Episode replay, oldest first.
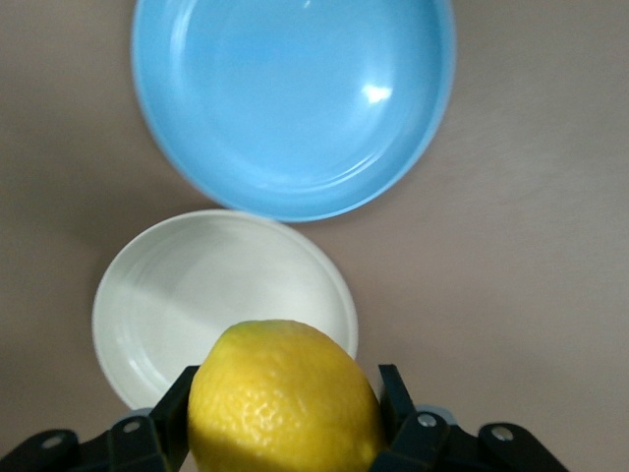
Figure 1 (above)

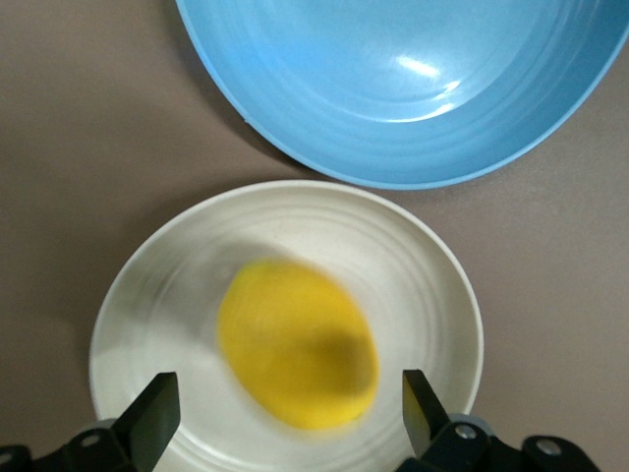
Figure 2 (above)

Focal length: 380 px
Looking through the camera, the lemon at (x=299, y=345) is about 20 cm away.
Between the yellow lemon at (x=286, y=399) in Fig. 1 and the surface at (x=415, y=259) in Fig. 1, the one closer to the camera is the yellow lemon at (x=286, y=399) in Fig. 1.
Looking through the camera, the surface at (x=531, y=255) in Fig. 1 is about 30 cm away.
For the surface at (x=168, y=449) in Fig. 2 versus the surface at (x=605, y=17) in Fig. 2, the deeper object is the surface at (x=168, y=449) in Fig. 2.
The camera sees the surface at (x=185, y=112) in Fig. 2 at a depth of 18 cm.
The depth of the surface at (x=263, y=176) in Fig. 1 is 28 cm.
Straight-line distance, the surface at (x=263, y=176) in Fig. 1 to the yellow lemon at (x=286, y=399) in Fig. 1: 19 cm.
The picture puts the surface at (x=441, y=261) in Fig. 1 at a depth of 30 cm.
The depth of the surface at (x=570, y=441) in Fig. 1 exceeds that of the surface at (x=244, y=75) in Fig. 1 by 7 cm.
